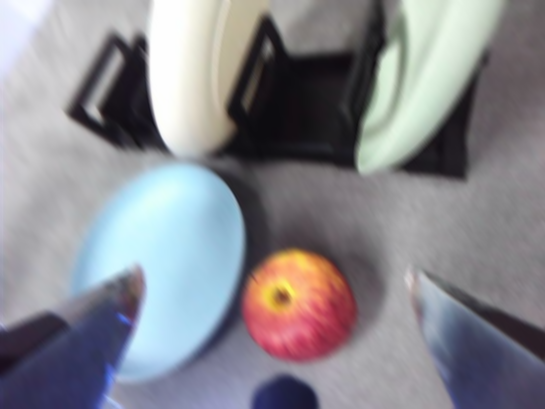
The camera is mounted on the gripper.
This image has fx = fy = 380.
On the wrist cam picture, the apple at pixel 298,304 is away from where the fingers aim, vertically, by 0.069 m down.
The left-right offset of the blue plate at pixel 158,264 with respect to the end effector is 0.117 m to the left.
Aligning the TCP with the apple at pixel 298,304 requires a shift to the right.
